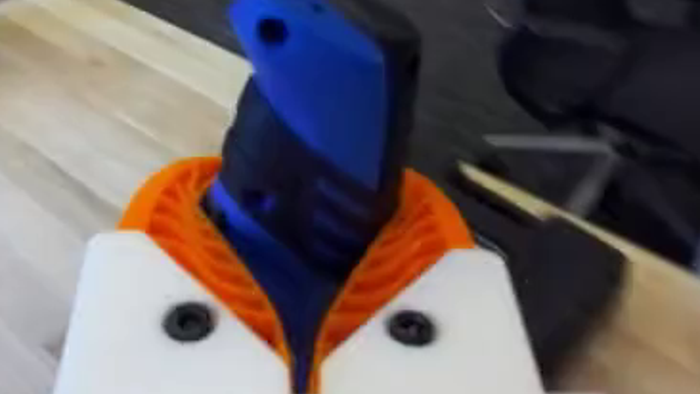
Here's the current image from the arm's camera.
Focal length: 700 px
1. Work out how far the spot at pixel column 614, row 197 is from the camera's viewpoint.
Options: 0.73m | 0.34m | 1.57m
1.57m
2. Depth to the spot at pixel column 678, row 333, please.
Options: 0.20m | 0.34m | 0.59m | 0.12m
0.59m
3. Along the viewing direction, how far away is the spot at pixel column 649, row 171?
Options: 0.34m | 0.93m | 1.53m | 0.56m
1.53m
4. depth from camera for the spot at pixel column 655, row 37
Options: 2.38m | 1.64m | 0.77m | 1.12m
1.64m
